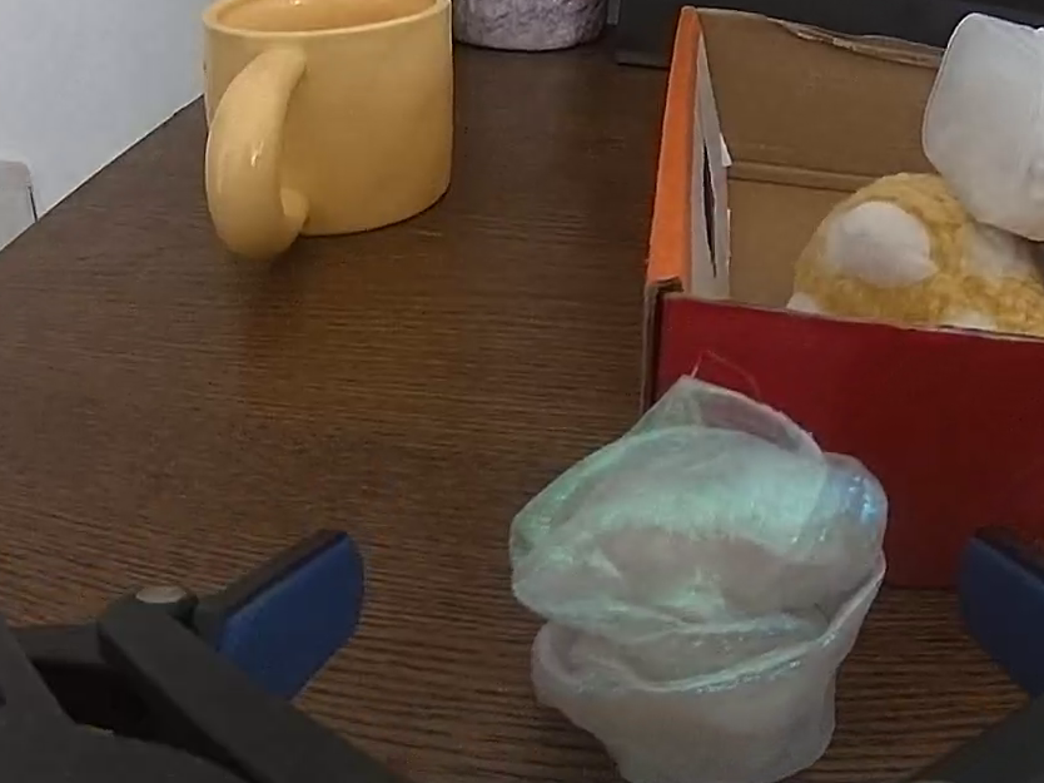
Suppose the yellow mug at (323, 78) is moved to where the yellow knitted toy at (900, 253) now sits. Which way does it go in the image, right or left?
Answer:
right
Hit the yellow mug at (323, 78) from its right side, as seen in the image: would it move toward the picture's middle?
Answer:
no
